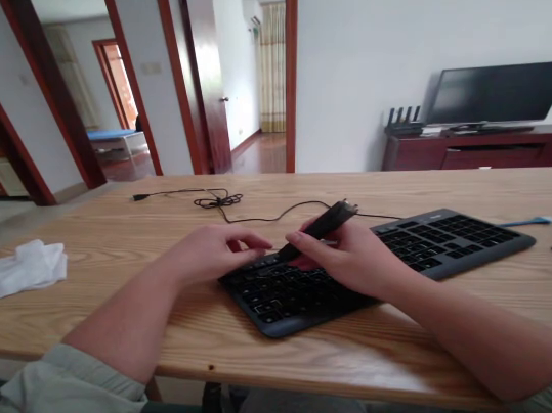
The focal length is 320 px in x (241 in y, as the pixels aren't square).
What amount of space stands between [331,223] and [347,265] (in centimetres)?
5.7

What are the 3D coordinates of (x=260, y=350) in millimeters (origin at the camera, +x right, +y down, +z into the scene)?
(-13, 177, 271)

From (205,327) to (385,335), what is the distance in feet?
0.582

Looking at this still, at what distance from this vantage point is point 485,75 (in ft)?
7.564

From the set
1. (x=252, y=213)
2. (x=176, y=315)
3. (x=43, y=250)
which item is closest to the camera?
(x=176, y=315)

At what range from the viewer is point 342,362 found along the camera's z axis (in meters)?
0.264

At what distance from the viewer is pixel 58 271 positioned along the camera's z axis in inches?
15.85

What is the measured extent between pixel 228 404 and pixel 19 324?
0.401 m

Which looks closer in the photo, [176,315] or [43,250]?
[176,315]

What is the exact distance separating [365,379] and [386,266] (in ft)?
0.420

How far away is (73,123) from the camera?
284.3 centimetres

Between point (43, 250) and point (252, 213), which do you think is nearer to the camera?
point (43, 250)

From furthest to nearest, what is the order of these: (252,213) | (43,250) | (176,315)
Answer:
(252,213) > (43,250) > (176,315)

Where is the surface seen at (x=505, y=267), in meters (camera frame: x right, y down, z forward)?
(0.282, 0.102, 0.415)

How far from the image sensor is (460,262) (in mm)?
415

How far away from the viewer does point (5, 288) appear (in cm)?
36.5

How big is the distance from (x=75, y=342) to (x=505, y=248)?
522mm

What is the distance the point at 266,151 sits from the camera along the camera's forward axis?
6.407 m

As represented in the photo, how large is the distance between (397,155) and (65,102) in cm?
279.0

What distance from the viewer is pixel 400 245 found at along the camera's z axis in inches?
17.64

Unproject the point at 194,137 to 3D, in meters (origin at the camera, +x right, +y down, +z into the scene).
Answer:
(-0.714, -0.765, 2.819)

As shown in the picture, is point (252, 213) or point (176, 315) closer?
point (176, 315)

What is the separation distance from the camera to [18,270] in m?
0.402
